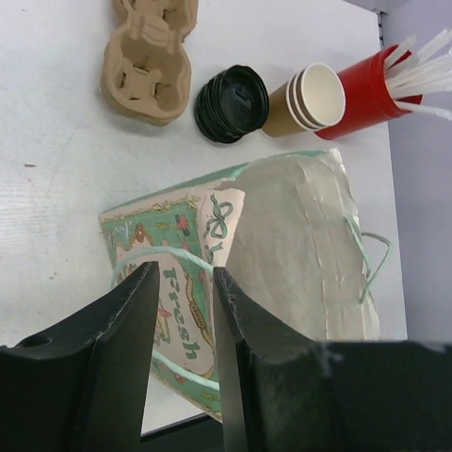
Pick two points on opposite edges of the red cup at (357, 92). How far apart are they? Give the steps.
Real span ~ 9.7 cm
Edge pixels: (349, 68), (368, 126)
Span in pixels = sqrt((368 - 349)**2 + (126 - 68)**2) = 61 px
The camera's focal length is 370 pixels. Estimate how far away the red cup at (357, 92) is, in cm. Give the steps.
Depth = focal length * real span / span in pixels = 370 * 9.7 / 61 = 58.8 cm
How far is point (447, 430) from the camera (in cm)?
2.9
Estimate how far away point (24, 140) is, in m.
0.423
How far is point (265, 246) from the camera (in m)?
0.406
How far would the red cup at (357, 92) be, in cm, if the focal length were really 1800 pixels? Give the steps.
Depth = focal length * real span / span in pixels = 1800 * 9.7 / 61 = 286.2 cm
